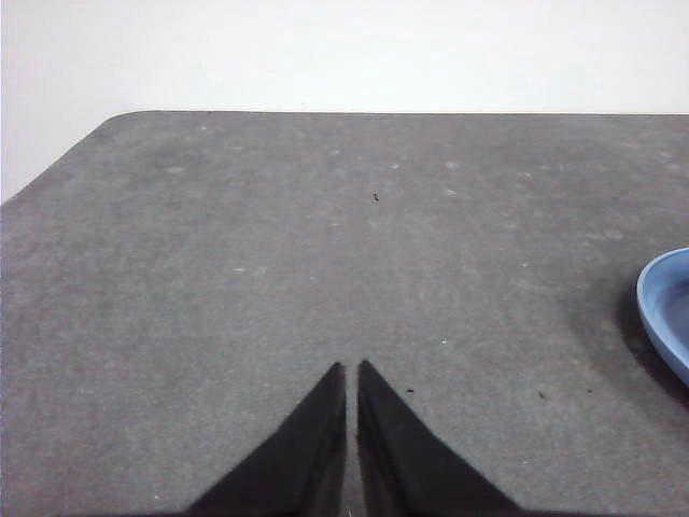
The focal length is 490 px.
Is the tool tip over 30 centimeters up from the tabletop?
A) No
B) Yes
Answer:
A
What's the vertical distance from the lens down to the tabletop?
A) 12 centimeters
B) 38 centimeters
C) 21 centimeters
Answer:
C
